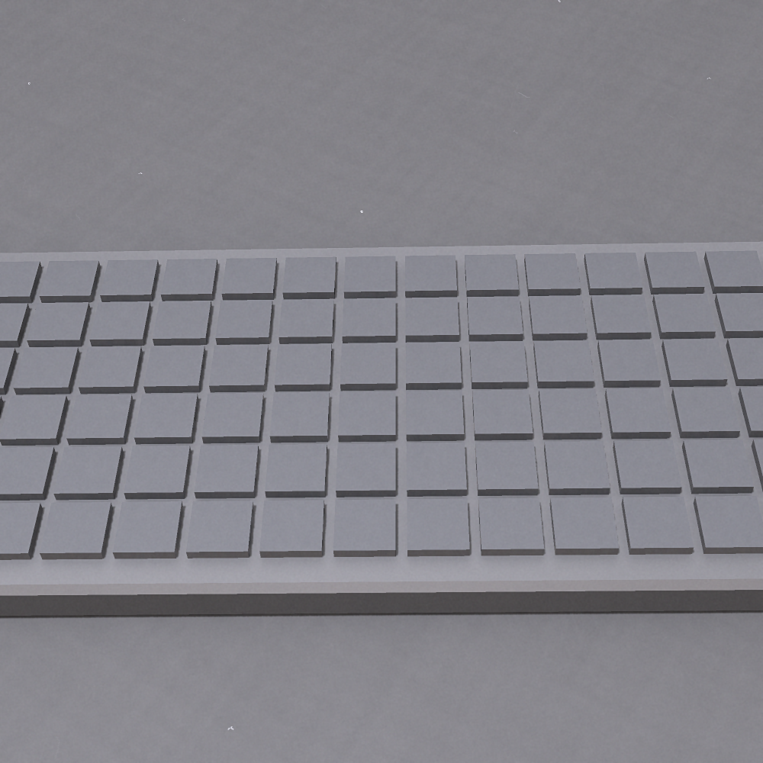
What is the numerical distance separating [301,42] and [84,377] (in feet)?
0.678

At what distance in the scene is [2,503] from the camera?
319mm

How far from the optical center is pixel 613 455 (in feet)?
1.074

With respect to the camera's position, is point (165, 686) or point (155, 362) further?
point (155, 362)

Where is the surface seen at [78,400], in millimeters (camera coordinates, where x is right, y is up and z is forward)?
(-87, -5, 342)

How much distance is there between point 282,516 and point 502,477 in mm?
60

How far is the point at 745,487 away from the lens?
316 millimetres

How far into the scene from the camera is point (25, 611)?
12.26 inches

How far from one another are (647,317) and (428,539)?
0.341ft

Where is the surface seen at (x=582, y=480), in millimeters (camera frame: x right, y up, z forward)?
(54, -26, 319)

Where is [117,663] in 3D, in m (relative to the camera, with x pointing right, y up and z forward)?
(-0.068, -0.072, 0.305)

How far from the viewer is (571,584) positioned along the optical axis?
30.2 centimetres

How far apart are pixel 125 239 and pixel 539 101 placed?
16.8 centimetres

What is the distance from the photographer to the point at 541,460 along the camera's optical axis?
327 mm

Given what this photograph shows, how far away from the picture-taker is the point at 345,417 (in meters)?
0.335

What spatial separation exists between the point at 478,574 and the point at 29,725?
0.118 meters

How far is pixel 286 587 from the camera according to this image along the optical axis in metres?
0.304

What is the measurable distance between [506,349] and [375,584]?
0.087 metres

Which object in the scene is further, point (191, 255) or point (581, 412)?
point (191, 255)

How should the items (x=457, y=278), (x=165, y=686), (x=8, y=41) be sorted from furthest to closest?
1. (x=8, y=41)
2. (x=457, y=278)
3. (x=165, y=686)

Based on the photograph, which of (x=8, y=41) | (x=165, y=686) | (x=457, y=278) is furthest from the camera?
(x=8, y=41)

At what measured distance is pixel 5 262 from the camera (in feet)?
1.253

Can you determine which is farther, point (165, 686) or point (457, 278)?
point (457, 278)
